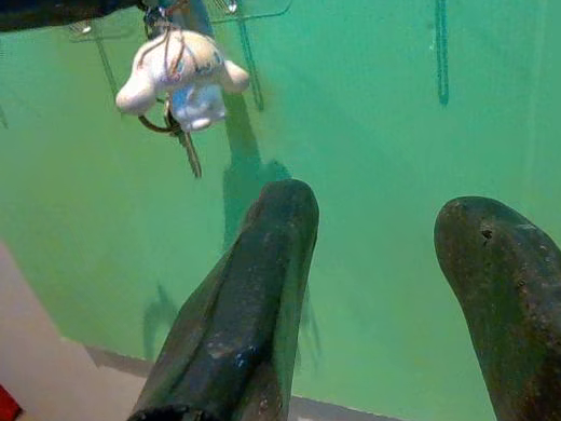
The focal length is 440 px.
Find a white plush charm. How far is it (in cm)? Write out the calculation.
Pixel: (183, 63)
Opposite edges: (172, 113), (207, 37)
Apparent size = sqrt((207 - 172)^2 + (113 - 37)^2) = 84 px
Physical size: about 3.2 cm
Distance = focal length * physical size / apparent size = 440 * 3.2 / 84 = 16.8 cm
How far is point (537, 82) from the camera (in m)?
0.167
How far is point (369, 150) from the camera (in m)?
0.204
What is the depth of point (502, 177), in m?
0.192
